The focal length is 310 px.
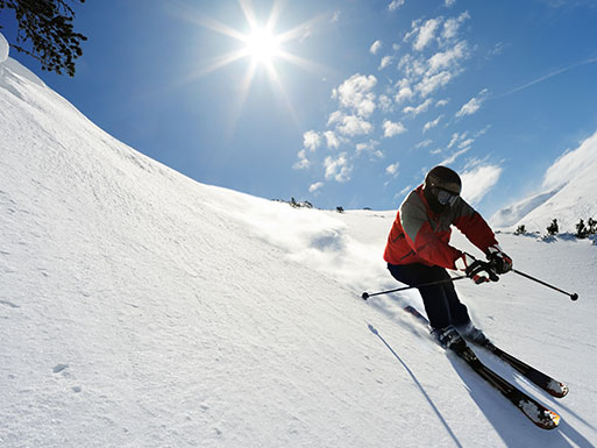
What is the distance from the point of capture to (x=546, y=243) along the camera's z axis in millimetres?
7635

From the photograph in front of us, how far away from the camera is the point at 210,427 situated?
1087mm

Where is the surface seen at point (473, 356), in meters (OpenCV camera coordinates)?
(1.49, 1.12, 2.54)

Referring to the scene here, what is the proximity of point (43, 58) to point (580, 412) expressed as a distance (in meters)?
10.0

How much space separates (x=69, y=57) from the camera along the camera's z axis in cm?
692

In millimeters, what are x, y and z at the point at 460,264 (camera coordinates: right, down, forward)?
(3955, 993, 7301)

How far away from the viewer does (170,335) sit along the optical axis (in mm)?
1436

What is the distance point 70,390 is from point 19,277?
1.94 ft

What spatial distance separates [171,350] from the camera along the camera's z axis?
1348mm

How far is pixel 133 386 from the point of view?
1097 millimetres

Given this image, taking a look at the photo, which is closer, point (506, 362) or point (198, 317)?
point (198, 317)

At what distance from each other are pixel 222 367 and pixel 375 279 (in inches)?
134

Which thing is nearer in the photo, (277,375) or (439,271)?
(277,375)

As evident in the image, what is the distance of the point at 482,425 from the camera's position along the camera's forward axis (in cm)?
174

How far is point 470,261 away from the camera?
2923 mm

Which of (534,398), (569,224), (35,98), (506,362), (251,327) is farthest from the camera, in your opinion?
(569,224)

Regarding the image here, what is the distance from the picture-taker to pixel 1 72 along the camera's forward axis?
3.90 m

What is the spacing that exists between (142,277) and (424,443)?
66.6 inches

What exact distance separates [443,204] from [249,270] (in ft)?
7.22

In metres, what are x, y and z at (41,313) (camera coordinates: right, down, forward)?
(-0.93, 0.33, 1.18)

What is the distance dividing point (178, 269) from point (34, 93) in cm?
411

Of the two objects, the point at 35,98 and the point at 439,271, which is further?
the point at 35,98

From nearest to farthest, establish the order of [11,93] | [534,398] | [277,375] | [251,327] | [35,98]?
1. [277,375]
2. [251,327]
3. [534,398]
4. [11,93]
5. [35,98]
